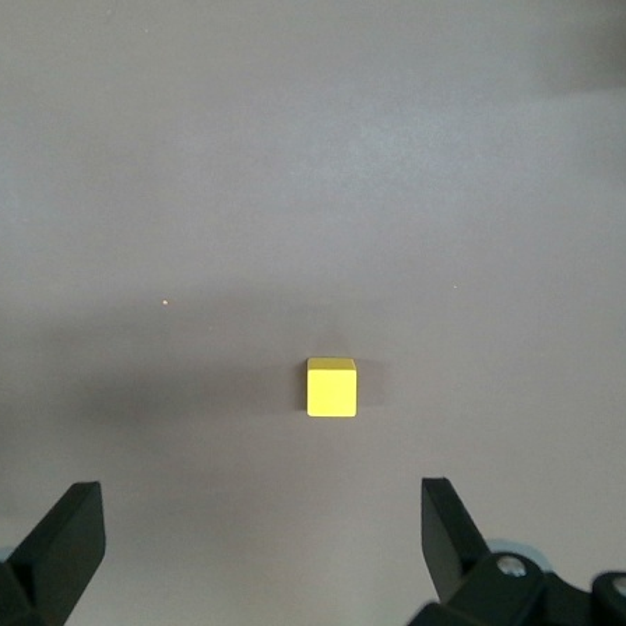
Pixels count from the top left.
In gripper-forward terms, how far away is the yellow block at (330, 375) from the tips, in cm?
36.7cm along the approach axis.
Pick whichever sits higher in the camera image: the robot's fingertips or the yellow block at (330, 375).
The yellow block at (330, 375) is higher in the camera image.
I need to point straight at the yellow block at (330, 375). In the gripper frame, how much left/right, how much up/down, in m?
The gripper should go 0.046m to the right and 0.065m down.
